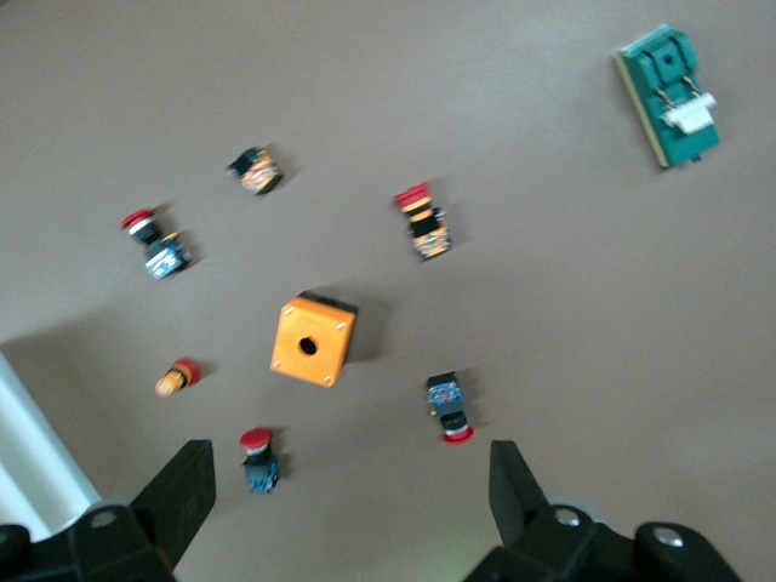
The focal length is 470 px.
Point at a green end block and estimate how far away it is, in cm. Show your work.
Position in the image: (658, 63)
Edge pixels: (646, 36), (698, 160)
Apparent size = √((698 − 646)² + (160 − 36)²) = 134 px
True size ≈ 12.3 cm
Depth = focal length × true size ÷ apparent size = 470 × 12.3 ÷ 134 = 43.1 cm
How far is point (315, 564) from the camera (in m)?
0.660
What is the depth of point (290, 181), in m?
0.522
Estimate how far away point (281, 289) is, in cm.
55.7
